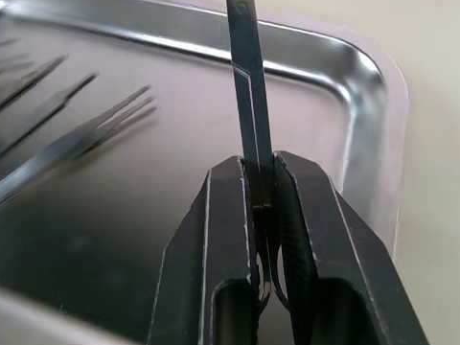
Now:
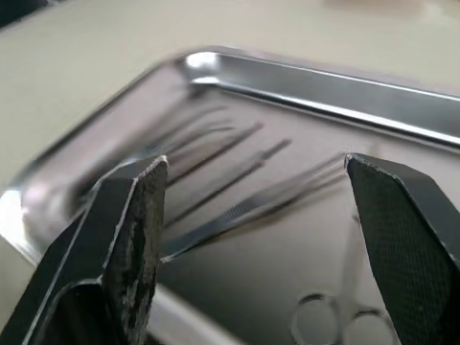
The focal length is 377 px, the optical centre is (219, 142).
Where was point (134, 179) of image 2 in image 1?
on the gripper
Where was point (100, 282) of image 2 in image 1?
on the gripper
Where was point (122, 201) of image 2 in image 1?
on the gripper
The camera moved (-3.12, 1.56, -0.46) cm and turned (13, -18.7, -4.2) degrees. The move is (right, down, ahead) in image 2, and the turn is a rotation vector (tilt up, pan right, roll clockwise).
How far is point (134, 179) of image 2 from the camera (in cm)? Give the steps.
In image 1: it moves with the camera, so can't triangulate
Depth by eye ≈ 7.5 cm
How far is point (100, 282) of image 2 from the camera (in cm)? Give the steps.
In image 1: it moves with the camera, so can't triangulate
Depth by eye ≈ 5.7 cm
